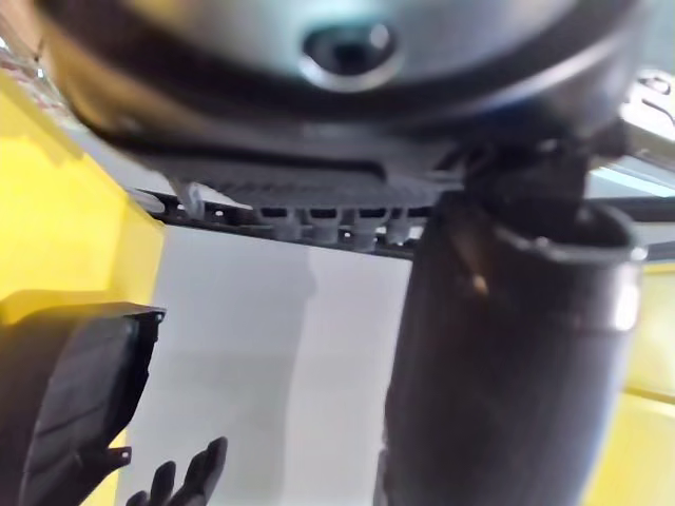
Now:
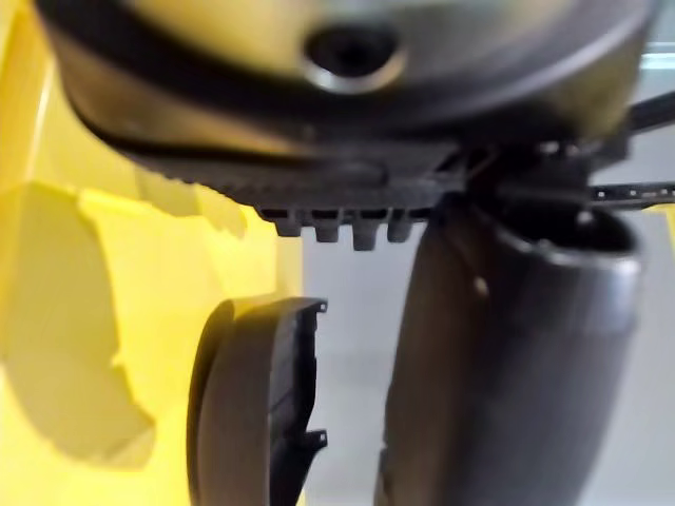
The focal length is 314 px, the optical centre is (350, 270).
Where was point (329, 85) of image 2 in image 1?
moved
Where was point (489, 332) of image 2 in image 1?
on the gripper
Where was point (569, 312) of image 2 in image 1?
on the gripper
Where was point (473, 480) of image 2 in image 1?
on the gripper
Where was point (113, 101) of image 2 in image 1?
on the gripper
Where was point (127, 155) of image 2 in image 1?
on the gripper
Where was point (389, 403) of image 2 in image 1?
on the gripper
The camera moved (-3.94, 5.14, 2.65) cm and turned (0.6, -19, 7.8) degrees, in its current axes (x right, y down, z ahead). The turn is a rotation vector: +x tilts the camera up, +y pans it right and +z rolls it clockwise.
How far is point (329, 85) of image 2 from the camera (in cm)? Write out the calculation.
Same point in image 1: it moved, so can't triangulate
Estimated depth ≈ 4.6 cm
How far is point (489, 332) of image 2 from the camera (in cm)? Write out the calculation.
Same point in image 1: it moves with the camera, so can't triangulate
Estimated depth ≈ 4.8 cm
